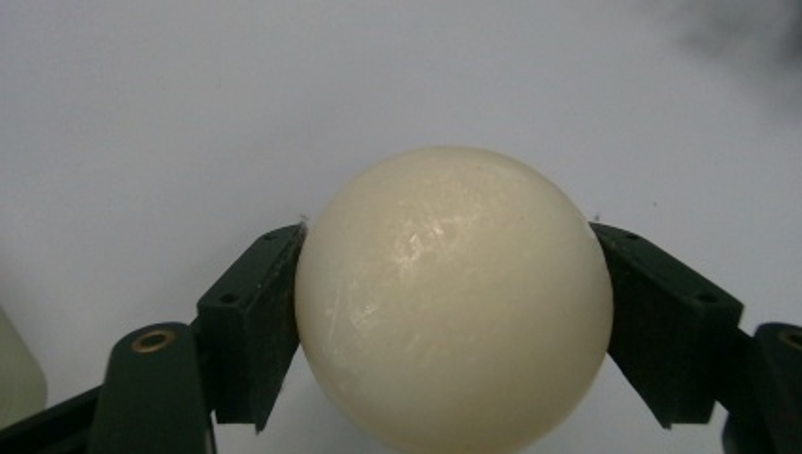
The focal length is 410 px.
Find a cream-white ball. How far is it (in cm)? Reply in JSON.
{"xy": [454, 294], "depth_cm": 7.0}
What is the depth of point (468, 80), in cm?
21.8
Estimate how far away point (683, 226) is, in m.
0.184
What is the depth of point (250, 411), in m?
0.070
